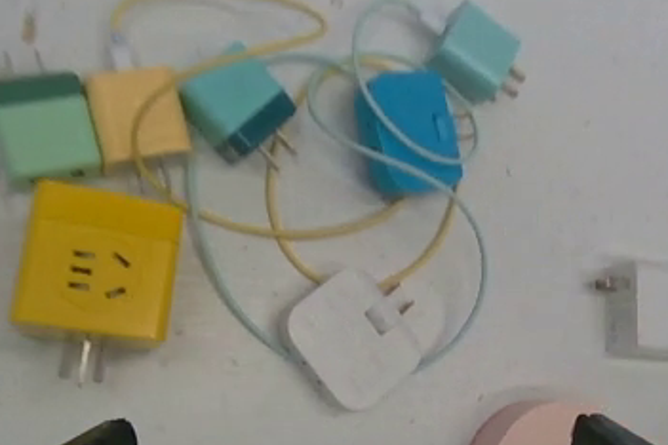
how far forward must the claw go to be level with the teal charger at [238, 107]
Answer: Roughly 9.1 inches.
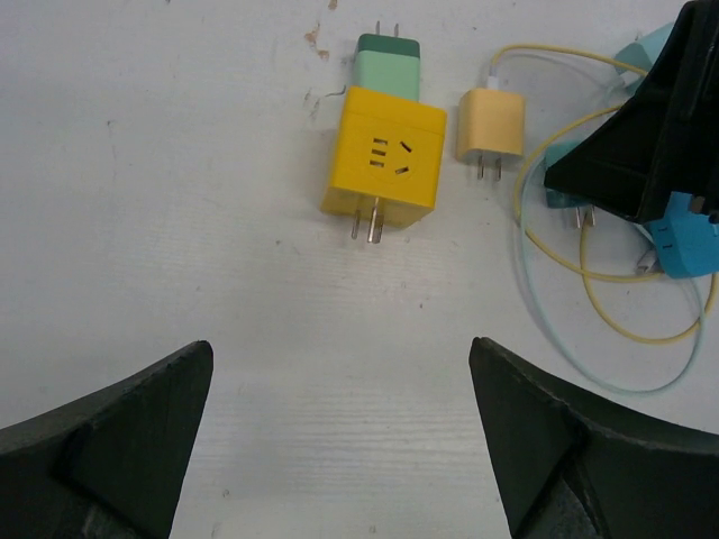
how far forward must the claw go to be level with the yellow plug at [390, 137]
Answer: Roughly 5.1 inches.
